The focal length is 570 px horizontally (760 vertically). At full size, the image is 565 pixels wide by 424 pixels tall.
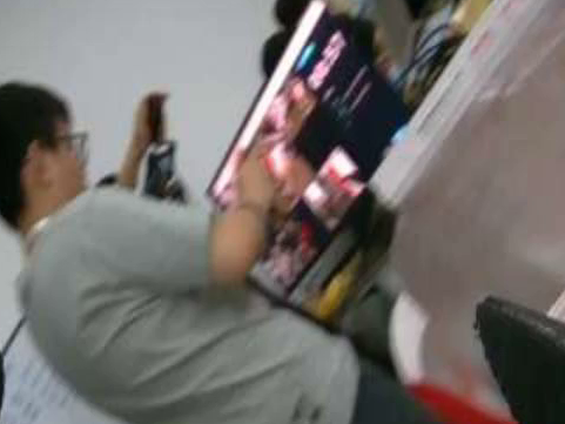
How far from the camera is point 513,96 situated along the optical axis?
1.827 ft

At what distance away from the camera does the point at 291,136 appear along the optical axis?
4.820ft

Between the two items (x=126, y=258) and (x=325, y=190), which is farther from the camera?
(x=325, y=190)

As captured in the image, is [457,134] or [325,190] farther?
[325,190]

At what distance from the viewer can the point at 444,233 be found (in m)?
0.571

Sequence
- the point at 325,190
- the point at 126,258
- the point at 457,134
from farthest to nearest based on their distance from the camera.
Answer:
the point at 325,190 → the point at 126,258 → the point at 457,134

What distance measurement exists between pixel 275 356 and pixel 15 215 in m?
0.568

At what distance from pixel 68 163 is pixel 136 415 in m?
0.405

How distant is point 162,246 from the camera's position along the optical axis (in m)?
0.977

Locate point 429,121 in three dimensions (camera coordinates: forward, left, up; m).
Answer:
(0.570, -0.133, 0.061)

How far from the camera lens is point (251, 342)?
1022 mm

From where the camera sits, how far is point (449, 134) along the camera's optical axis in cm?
56.7

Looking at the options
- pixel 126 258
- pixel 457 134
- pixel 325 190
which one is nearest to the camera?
pixel 457 134

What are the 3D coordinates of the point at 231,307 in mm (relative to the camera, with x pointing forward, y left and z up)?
(1047, 96, -133)

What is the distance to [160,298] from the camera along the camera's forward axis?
100.3cm

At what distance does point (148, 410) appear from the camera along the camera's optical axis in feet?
3.318

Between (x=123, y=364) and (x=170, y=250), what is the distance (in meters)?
0.180

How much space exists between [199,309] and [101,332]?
7.04 inches

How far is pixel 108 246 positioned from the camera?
970 mm

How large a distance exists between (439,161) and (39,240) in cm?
73.4

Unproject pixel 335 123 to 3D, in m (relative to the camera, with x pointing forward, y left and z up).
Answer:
(1.436, -0.119, 0.155)

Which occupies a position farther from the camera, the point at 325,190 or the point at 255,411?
the point at 325,190

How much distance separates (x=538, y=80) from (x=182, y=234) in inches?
23.50
